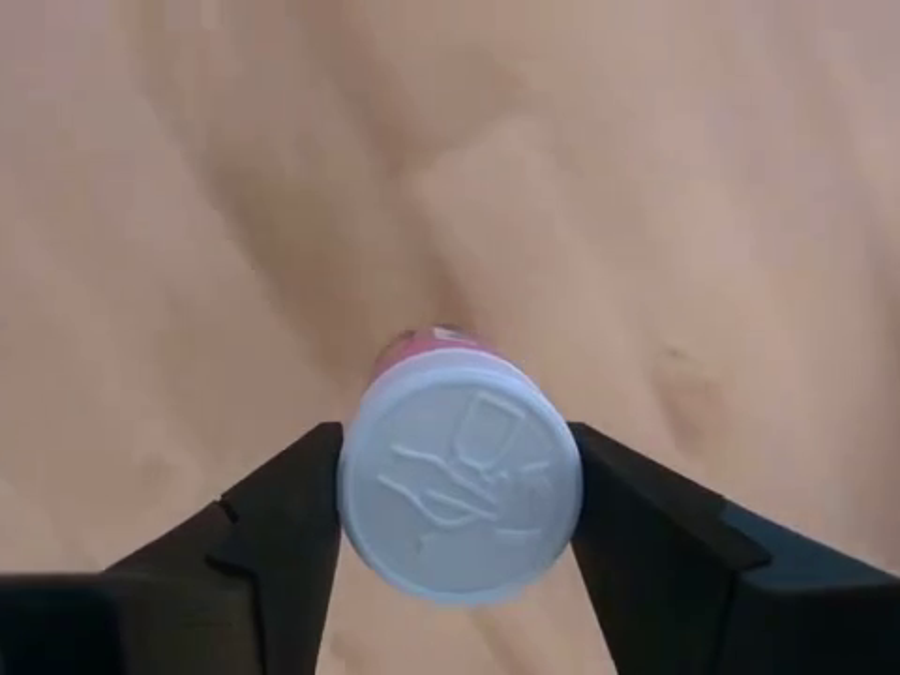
The white cap at <462, 458> measures 3.8 centimeters across.
